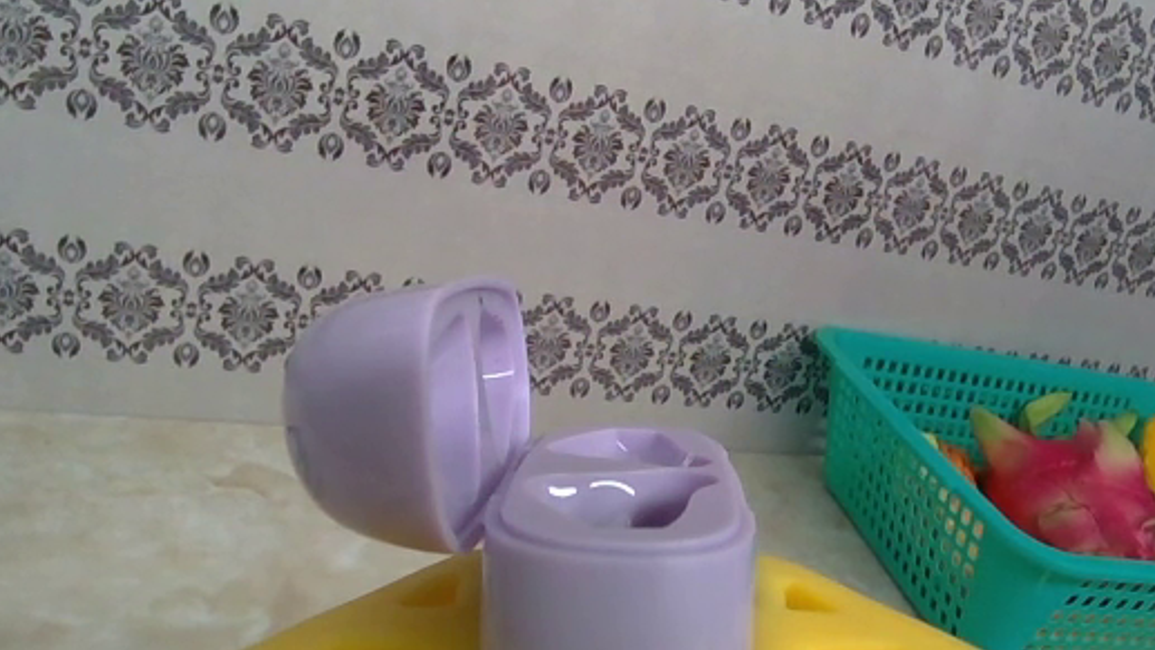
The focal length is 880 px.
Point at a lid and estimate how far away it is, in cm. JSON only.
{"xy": [409, 380], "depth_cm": 6.6}
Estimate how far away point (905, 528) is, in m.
0.52
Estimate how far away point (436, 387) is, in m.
0.07
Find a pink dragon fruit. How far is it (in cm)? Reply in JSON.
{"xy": [1075, 492], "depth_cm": 52.0}
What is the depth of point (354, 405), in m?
0.07
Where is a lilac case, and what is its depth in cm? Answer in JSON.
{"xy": [648, 590], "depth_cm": 5.9}
